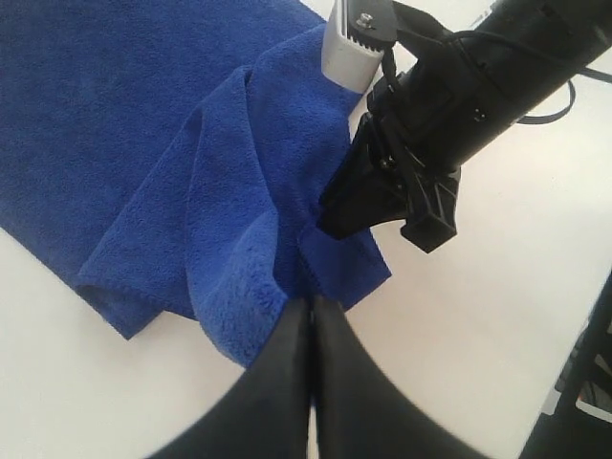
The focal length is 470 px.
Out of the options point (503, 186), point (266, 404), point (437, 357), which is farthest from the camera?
point (503, 186)

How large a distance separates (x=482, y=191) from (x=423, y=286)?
9.9 cm

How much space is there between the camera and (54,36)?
34.4 centimetres

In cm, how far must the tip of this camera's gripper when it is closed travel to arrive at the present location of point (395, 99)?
14.2

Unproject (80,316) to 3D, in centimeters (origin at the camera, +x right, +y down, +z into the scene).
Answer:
(-13.6, 6.6, 28.9)

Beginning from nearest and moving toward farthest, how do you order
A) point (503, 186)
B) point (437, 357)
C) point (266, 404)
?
point (266, 404), point (437, 357), point (503, 186)

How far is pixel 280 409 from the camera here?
7.1cm

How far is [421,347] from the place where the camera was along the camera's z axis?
322mm

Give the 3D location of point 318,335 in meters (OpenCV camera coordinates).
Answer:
(0.003, 0.026, 0.095)

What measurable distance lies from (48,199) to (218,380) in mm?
158

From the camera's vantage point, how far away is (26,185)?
0.307 m

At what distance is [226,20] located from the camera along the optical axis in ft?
1.231

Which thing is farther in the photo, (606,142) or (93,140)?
(606,142)

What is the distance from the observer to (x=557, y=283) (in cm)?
36.0

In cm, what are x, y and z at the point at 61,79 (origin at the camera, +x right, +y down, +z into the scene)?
(-17.0, -9.0, 33.3)

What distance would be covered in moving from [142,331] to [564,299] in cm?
30.1

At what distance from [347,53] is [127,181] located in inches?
7.19

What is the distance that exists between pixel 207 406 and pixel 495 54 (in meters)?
0.243

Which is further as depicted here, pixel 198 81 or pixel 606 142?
pixel 606 142

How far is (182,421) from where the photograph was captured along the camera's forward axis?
27.8 cm

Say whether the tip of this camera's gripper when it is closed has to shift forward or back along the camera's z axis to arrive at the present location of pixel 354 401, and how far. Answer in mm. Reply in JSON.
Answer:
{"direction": "back", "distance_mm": 47}

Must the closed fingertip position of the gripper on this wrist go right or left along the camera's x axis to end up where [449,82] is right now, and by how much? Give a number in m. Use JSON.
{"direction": "right", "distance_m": 0.062}

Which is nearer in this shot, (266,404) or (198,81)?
(266,404)

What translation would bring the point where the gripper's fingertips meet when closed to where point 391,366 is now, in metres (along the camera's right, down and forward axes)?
(0.056, 0.073, 0.193)

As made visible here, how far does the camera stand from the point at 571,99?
427 mm

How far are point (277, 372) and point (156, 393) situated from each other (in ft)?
0.756

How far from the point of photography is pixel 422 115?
0.218 metres
